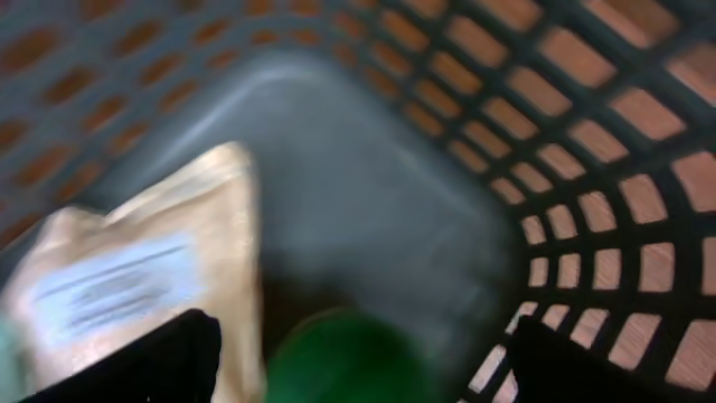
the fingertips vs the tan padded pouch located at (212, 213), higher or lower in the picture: lower
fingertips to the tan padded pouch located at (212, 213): 5 inches
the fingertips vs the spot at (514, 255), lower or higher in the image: lower
